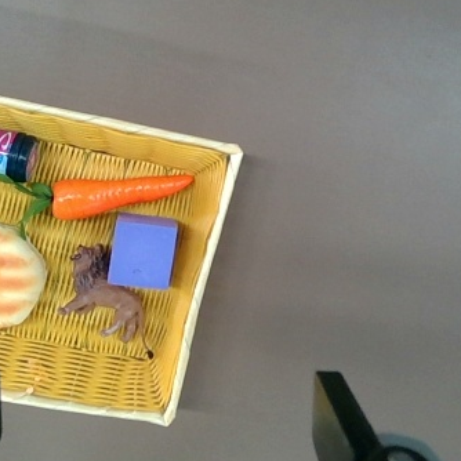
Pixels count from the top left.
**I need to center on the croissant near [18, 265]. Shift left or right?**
Left, that's it.

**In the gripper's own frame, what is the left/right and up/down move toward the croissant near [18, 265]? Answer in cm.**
Move the gripper 16 centimeters to the left and 6 centimeters down.

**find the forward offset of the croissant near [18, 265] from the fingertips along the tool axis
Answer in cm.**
Looks like 36 centimeters.

